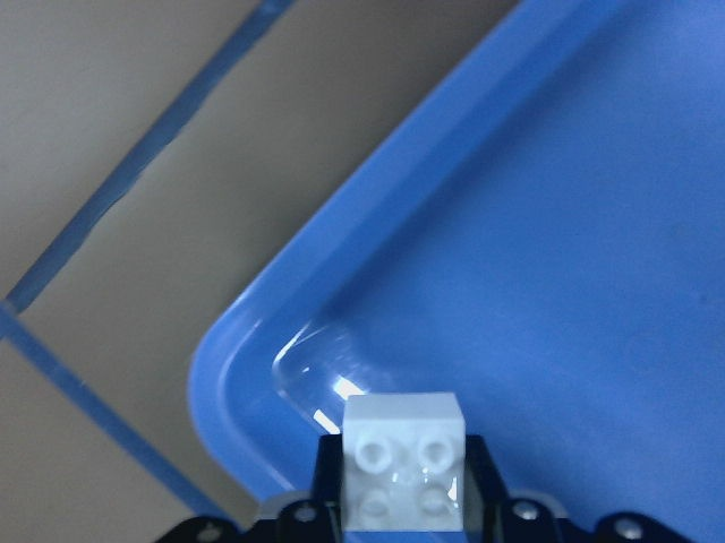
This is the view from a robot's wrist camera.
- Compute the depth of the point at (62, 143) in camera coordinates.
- 0.223 m
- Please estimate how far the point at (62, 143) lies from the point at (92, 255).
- 0.049 m
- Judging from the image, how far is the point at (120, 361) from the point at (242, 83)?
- 0.132 m
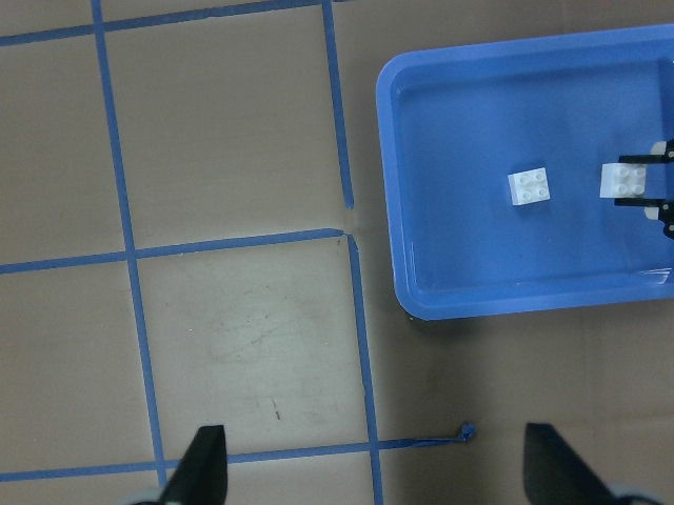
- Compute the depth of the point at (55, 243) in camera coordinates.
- 0.535 m
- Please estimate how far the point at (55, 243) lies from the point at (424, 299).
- 0.406 m
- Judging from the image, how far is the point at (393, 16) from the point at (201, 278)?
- 0.343 m
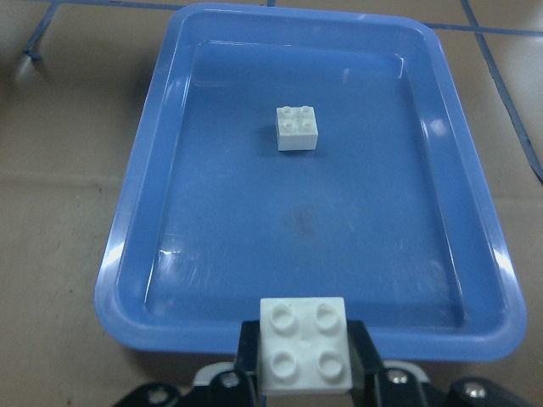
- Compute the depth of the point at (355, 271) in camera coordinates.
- 0.282 m
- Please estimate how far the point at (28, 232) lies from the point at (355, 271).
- 0.237 m
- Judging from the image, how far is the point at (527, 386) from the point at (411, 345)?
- 0.092 m
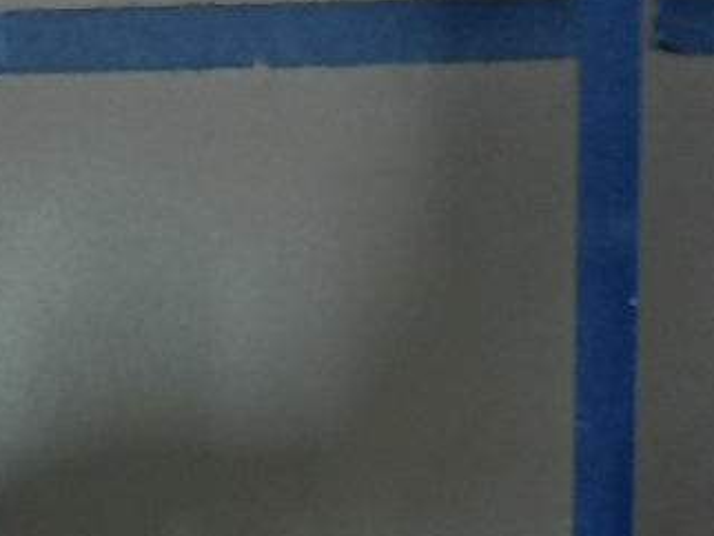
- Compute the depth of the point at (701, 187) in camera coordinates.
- 0.181 m
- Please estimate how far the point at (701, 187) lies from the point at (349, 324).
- 0.063 m
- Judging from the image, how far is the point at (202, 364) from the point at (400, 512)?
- 0.044 m
